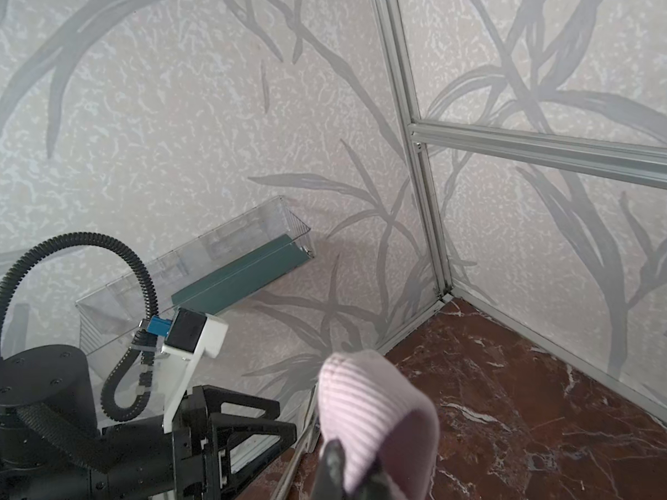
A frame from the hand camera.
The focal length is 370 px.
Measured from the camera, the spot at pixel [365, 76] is 0.688 m away.
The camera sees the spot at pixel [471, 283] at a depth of 0.883 m.
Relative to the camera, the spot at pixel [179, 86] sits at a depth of 0.553 m.
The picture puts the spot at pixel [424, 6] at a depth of 0.595 m.
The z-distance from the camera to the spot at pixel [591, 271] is 0.580 m.
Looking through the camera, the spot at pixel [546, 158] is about 0.515 m away.
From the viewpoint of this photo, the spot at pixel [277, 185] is 0.676 m away.
